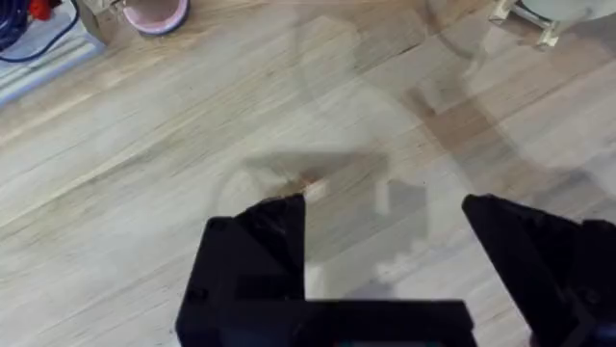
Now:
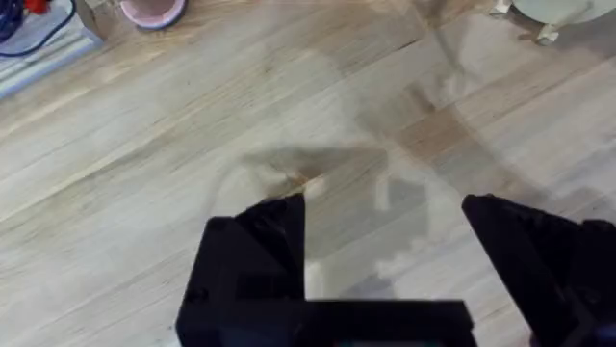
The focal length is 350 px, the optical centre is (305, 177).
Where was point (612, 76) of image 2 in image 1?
[612, 80]
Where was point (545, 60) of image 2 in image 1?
[544, 64]
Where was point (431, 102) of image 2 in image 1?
[431, 106]
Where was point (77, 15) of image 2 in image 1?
[80, 21]
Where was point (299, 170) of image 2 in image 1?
[300, 173]
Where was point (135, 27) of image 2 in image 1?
[137, 33]
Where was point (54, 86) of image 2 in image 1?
[57, 91]
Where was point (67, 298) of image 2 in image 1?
[69, 302]
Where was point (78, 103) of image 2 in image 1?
[81, 108]
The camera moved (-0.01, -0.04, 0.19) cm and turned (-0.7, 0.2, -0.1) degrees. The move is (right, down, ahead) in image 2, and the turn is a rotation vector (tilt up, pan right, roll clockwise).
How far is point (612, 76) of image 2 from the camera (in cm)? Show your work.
In image 1: (612, 80)
Lens distortion: small
Corrected for the turn = (612, 80) rotated by (0.7, -0.2, 0.1) degrees = (611, 76)
Parallax in x = 611 − 612 = -1 px, too small to triangulate
Depth ≈ 43.6 cm
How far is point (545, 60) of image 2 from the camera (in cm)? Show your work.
In image 1: (544, 64)
Lens distortion: small
Corrected for the turn = (544, 64) rotated by (0.7, -0.2, 0.1) degrees = (543, 60)
Parallax in x = 543 − 545 = -2 px, too small to triangulate
Depth ≈ 43.7 cm
